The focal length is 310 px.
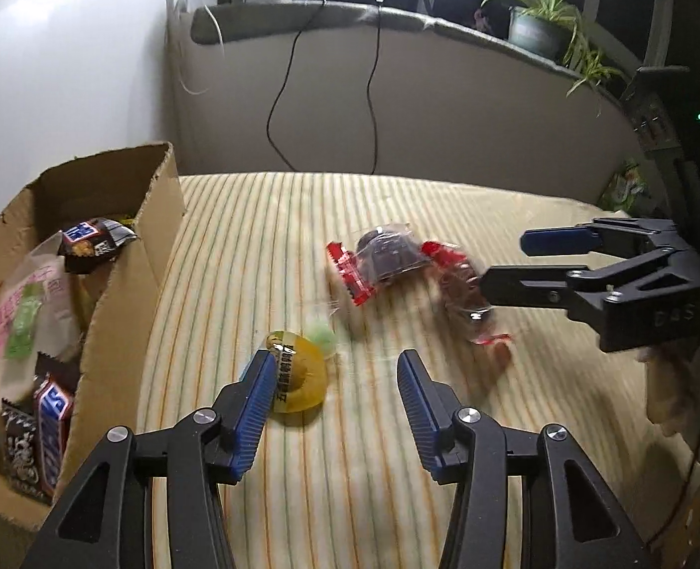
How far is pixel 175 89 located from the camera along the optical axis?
413 millimetres

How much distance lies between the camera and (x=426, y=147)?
1.892ft

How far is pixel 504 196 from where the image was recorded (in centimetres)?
31.2

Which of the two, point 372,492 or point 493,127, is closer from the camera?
point 372,492

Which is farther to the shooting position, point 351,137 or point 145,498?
point 351,137

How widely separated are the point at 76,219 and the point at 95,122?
0.149 metres

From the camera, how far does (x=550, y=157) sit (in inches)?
23.48

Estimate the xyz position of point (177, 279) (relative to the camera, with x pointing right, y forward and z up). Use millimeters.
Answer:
(-115, 181, 3)

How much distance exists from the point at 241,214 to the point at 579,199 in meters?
0.920

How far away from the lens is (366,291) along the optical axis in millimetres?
173

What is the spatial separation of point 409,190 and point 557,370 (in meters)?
0.206

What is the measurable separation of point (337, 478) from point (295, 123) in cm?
54.9

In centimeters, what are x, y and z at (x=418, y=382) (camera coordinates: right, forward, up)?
(2.3, 9.6, -3.2)

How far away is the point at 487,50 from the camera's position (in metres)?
0.415

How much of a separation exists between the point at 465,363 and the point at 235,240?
0.177m

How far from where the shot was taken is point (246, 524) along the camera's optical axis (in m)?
0.098

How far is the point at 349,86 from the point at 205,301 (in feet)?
1.539

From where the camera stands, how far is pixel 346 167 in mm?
591

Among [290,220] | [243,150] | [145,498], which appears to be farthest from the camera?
[243,150]

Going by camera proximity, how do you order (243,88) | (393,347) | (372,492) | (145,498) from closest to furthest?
(145,498), (372,492), (393,347), (243,88)

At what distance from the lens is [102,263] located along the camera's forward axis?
0.107 m

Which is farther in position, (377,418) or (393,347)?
(393,347)

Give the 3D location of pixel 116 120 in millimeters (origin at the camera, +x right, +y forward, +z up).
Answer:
(-315, 281, 222)
